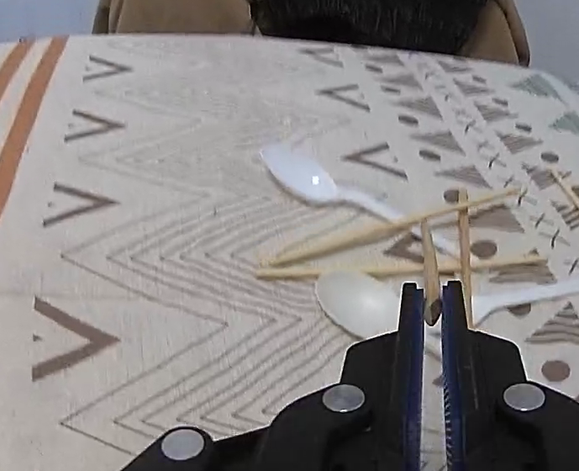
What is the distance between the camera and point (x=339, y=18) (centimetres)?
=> Point (x=339, y=18) sits about 52.1 cm away.
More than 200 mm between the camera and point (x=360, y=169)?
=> yes
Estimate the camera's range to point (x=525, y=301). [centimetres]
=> Around 28.2 cm.
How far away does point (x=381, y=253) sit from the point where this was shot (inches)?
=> 11.6 in, roughly.
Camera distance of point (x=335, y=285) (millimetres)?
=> 269 mm, roughly.
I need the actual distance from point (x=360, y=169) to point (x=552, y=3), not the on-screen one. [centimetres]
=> Approximately 122.5 cm.
